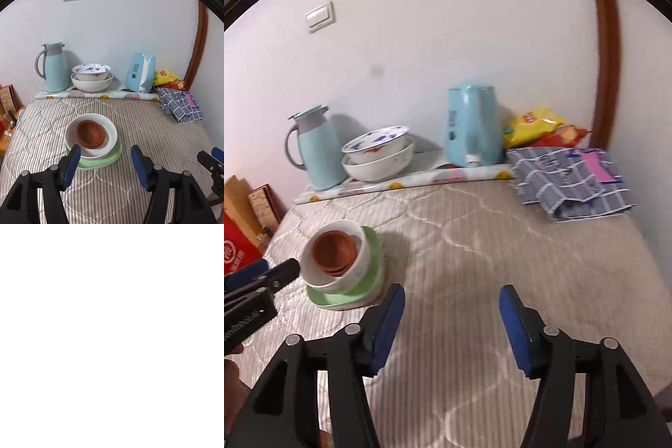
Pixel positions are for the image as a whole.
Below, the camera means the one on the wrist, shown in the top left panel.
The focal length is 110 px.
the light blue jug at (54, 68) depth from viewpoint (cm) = 39
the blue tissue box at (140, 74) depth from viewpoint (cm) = 46
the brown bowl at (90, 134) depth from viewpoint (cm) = 26
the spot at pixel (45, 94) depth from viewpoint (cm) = 41
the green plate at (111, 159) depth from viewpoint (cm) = 24
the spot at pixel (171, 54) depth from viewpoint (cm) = 53
